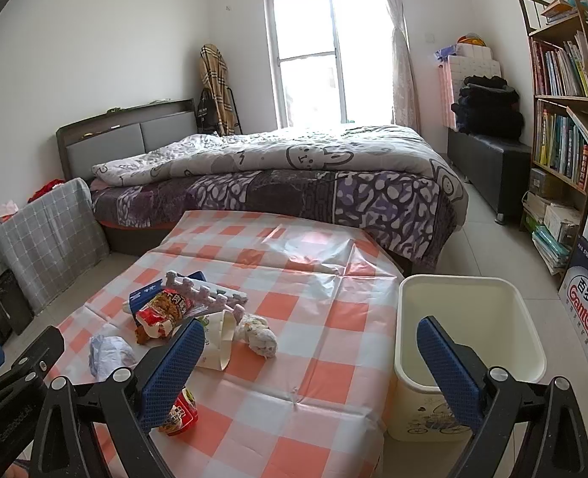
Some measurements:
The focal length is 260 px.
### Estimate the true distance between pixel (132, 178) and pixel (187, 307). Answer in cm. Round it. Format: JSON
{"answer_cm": 115}

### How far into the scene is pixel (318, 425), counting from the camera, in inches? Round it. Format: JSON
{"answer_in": 9}

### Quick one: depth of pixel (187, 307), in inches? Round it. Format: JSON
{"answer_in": 14}

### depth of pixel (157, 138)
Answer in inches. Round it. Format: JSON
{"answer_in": 77}

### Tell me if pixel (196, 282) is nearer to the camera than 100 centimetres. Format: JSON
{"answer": true}

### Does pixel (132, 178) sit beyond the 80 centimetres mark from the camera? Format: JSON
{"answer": true}

